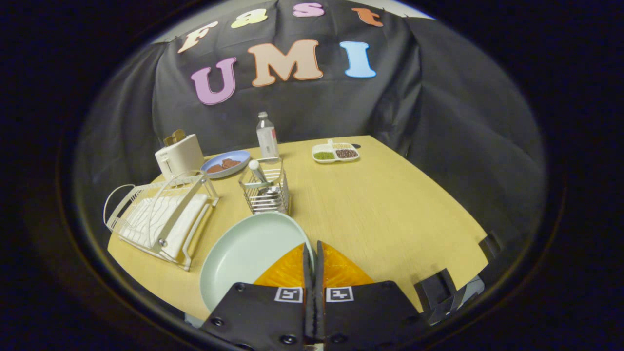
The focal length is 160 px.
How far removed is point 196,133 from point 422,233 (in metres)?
1.10

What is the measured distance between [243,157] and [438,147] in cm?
90.7

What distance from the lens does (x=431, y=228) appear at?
0.24m

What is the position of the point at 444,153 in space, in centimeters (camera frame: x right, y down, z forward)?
(64.8, -16.5, 59.9)

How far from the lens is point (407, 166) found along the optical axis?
432mm

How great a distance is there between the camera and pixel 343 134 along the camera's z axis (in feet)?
2.43

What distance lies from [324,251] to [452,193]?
2.759ft

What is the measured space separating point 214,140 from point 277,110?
0.41 metres

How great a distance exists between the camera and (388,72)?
20.84 inches

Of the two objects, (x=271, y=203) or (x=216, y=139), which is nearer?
(x=271, y=203)

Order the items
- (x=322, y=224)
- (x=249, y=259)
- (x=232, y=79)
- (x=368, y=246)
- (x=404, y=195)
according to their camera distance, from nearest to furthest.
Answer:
(x=249, y=259) < (x=368, y=246) < (x=322, y=224) < (x=404, y=195) < (x=232, y=79)

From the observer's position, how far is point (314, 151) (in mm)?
541

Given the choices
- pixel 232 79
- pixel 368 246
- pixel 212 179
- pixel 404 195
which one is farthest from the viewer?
pixel 232 79

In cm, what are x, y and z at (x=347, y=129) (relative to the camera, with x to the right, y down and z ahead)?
(15.2, -29.0, 72.3)

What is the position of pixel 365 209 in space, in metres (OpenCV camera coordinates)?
(0.102, 0.065, 0.314)

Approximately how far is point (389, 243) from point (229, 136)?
0.88 metres

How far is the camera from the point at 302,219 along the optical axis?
311 millimetres

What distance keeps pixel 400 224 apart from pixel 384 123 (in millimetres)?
627

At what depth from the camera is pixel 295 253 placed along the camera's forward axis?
4.75 inches

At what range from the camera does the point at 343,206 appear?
0.33 metres

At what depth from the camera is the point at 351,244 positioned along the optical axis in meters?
0.25

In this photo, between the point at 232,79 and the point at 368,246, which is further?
the point at 232,79

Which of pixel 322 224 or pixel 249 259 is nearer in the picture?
pixel 249 259
